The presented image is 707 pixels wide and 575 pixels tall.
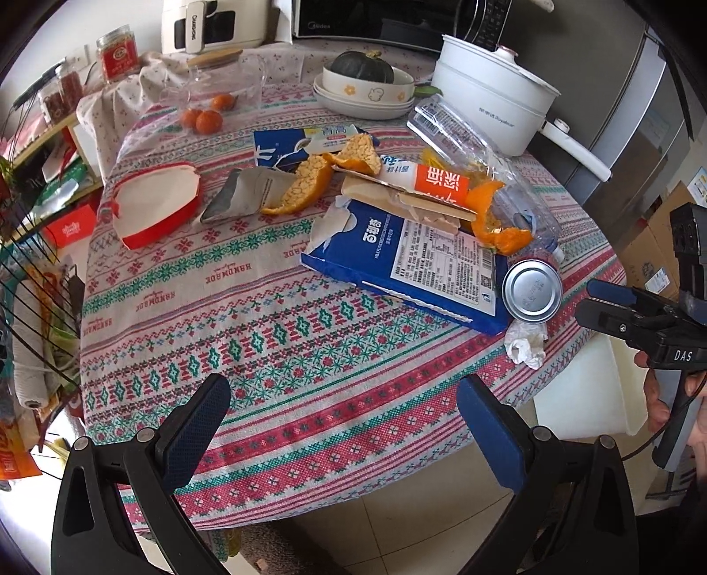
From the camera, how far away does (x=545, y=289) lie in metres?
0.17

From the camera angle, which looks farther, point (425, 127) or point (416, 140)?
point (416, 140)

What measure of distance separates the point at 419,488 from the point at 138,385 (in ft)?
1.57

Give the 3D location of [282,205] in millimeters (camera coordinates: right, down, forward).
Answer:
(-57, -84, 233)

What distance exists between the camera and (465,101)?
319 mm

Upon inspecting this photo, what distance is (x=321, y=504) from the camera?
0.15 metres

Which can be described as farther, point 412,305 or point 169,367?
point 412,305

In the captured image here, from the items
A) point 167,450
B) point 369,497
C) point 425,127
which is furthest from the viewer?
point 369,497

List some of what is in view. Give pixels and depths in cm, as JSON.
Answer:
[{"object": "blue carton", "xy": [411, 261], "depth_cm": 20.7}]

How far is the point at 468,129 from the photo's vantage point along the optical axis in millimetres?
215

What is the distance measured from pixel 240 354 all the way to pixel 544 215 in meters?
0.32

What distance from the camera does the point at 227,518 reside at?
0.12m

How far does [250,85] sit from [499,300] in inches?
19.89

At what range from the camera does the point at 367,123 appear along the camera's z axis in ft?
1.18

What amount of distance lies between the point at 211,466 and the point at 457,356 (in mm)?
199

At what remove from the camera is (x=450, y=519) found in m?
0.37

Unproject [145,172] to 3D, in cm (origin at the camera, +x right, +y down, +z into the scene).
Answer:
(-24.4, -15.4, 23.8)

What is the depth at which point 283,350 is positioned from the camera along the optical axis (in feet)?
0.61
